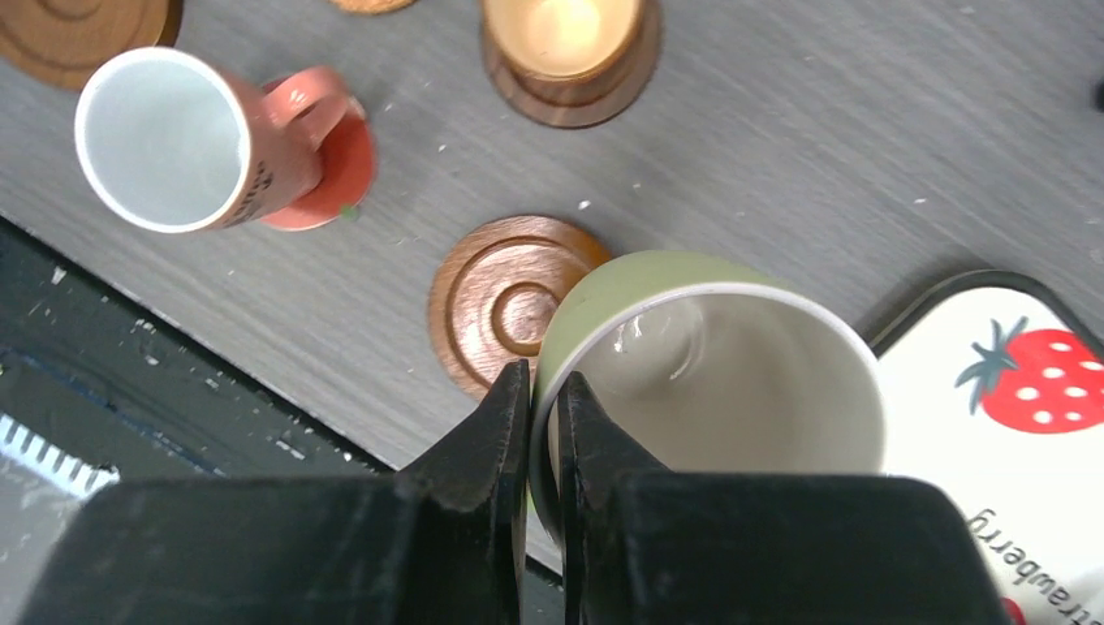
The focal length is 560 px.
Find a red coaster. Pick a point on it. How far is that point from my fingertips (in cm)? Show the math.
Where the fingertips would meet: at (543, 378), depth ≈ 14.9 cm
Red coaster: at (346, 150), depth ≈ 29.8 cm
Ahead = object depth - fingertip depth = 29.8 - 14.9 = 14.9 cm
Right of the fingertips ≈ -10.8 cm
Down from the fingertips ≈ -10.4 cm
Straight-line distance = √(ahead² + right² + down²) = √(14.9² + (-10.8)² + (-10.4)²) = 21.1 cm
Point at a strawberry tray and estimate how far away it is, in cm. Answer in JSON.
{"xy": [991, 354], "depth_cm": 29.6}
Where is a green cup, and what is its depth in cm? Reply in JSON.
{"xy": [729, 371], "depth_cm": 18.6}
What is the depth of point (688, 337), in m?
0.201
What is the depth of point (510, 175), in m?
0.297
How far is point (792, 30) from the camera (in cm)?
27.6
